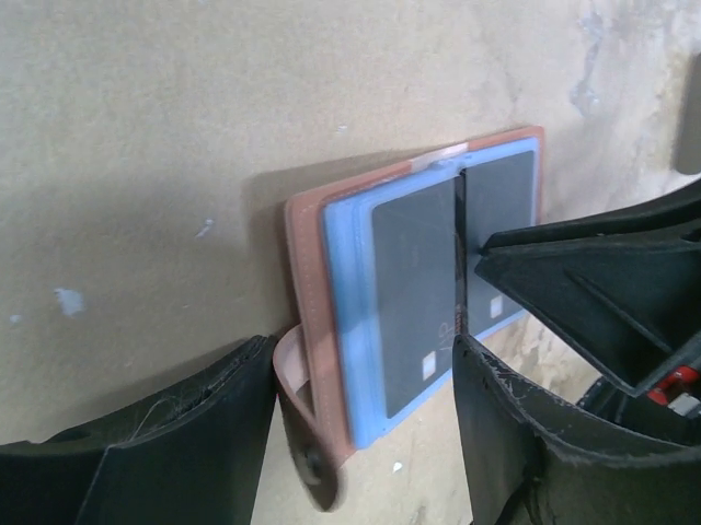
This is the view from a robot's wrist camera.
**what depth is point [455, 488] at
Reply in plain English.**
The camera is separated from point [455, 488] by 10.5 in.

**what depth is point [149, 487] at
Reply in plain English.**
The camera is separated from point [149, 487] by 2.7 in.

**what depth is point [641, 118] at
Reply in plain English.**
The camera is separated from point [641, 118] by 12.9 in.

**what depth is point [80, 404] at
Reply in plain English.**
The camera is separated from point [80, 404] by 4.9 in.

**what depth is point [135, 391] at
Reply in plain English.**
The camera is separated from point [135, 391] by 5.2 in.

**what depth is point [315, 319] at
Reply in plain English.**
The camera is separated from point [315, 319] by 6.0 in.

